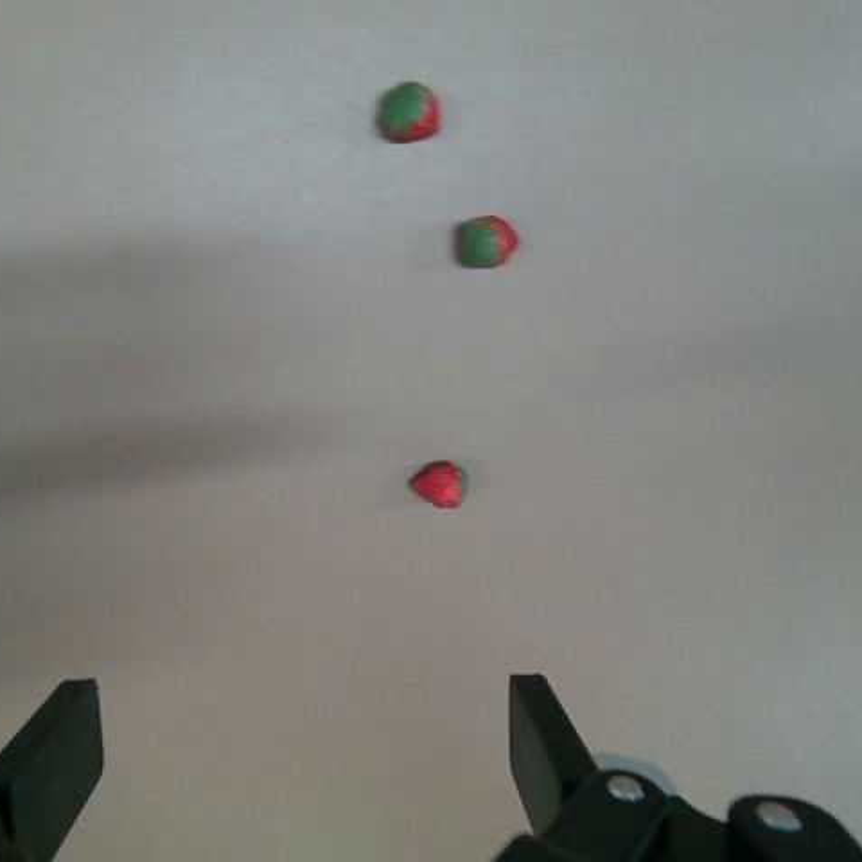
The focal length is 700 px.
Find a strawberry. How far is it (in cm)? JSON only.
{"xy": [408, 112], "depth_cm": 39.0}
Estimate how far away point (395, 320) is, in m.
0.45
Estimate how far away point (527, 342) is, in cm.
46.7
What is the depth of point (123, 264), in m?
0.41
